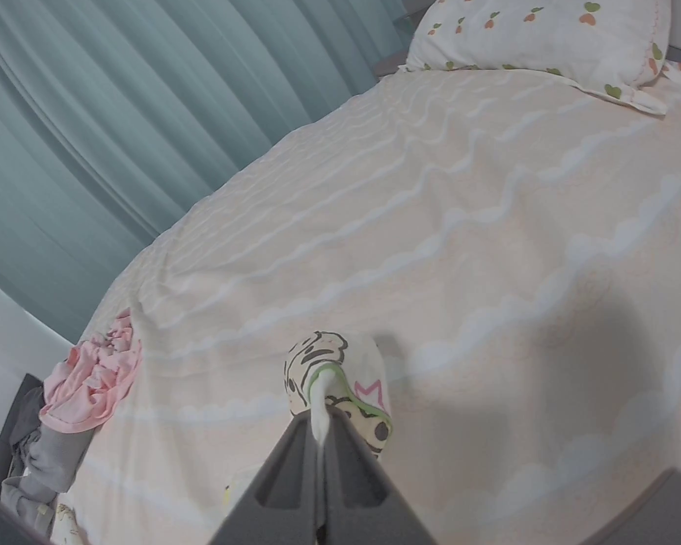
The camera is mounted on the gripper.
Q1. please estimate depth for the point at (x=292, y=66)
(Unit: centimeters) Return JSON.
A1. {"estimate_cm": 85.1}

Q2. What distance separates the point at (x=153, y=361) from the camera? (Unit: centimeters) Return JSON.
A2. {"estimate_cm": 24.2}

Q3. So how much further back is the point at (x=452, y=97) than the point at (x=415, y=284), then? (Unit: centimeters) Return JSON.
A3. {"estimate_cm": 15.9}

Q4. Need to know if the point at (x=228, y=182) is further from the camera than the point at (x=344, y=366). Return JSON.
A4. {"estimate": true}

